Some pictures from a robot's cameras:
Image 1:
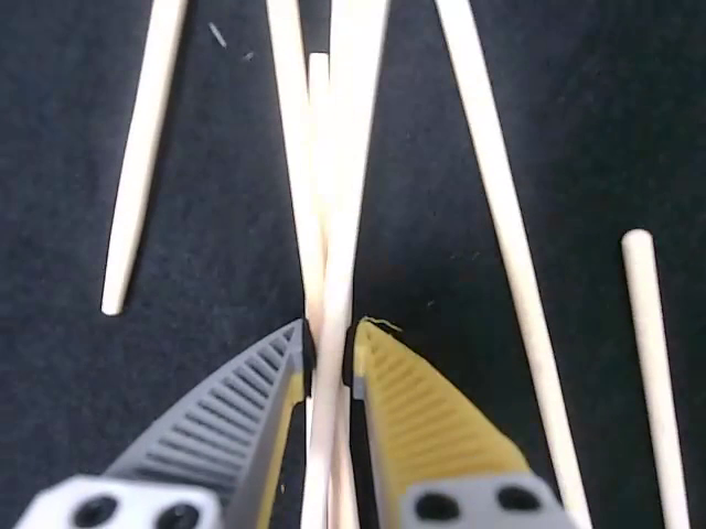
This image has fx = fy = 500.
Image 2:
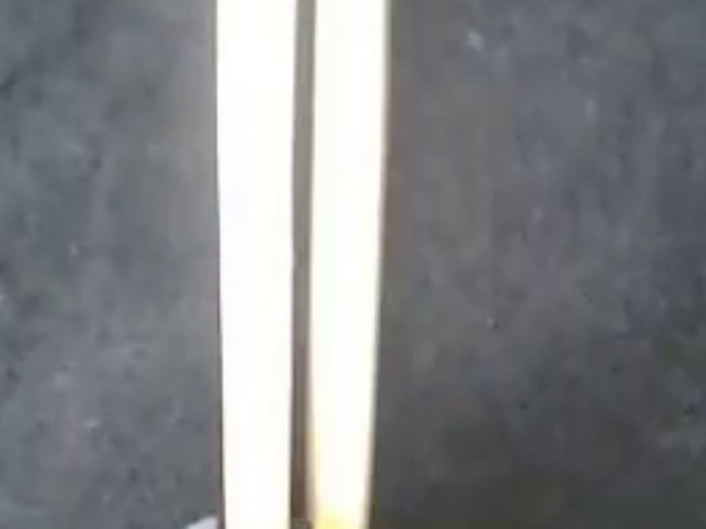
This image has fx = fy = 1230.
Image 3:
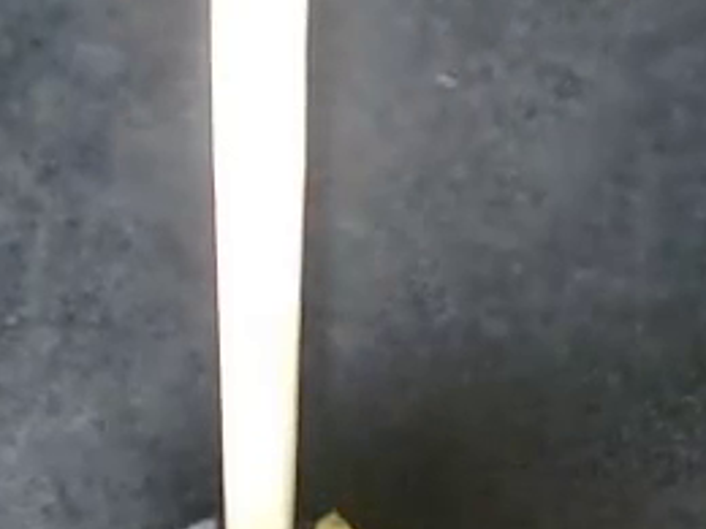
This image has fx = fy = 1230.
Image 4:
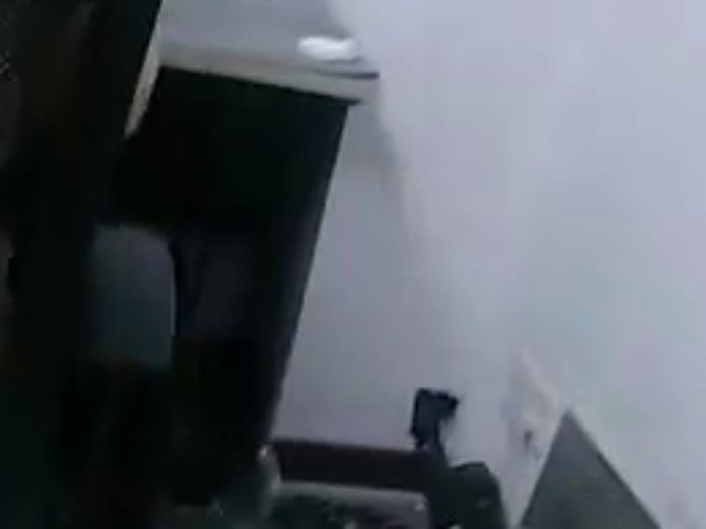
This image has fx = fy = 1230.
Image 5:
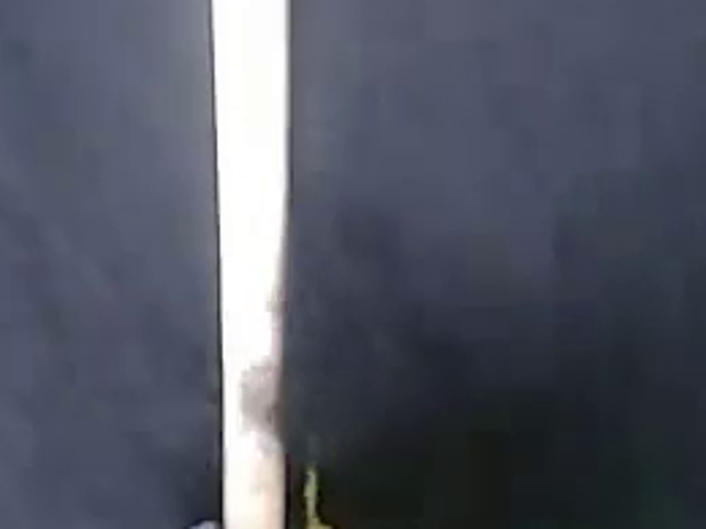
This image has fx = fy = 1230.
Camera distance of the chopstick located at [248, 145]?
11.9 centimetres
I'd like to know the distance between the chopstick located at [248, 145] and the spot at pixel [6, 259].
2.8 centimetres
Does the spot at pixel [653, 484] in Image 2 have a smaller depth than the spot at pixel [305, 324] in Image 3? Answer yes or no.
No
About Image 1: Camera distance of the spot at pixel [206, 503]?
7.2 centimetres
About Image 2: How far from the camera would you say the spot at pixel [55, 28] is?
12.4 centimetres
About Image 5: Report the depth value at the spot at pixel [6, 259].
12.4 centimetres
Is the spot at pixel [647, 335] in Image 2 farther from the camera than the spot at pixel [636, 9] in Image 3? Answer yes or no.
Yes
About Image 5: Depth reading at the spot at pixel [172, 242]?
12.4 centimetres
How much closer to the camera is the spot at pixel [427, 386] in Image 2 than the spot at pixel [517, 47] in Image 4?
126.9 centimetres
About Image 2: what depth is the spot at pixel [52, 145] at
12.7 centimetres
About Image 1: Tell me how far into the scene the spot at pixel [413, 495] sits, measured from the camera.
7.5 centimetres
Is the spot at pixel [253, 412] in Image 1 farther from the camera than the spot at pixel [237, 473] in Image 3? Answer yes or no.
No
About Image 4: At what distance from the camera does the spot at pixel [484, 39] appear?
140.2 centimetres
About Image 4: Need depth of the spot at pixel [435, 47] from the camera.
140.2 centimetres
